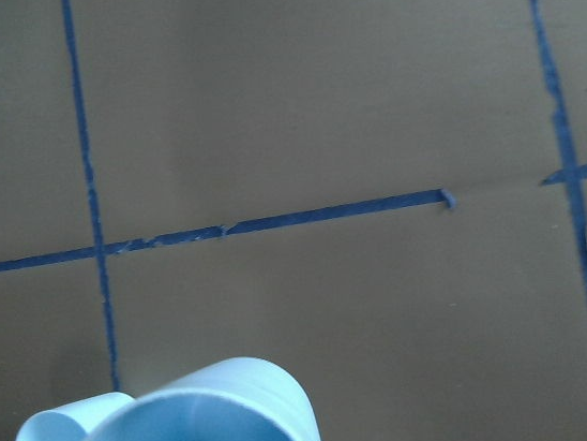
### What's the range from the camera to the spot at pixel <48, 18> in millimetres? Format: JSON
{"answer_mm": 477}

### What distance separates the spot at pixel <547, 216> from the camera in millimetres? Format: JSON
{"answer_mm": 361}

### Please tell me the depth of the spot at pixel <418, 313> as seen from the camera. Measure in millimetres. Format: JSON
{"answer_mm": 382}

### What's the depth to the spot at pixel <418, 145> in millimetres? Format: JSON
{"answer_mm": 385}

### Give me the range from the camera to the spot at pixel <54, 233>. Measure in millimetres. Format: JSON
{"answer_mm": 469}

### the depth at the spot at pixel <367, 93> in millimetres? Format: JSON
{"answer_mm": 396}

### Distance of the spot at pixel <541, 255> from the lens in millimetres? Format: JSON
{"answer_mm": 361}

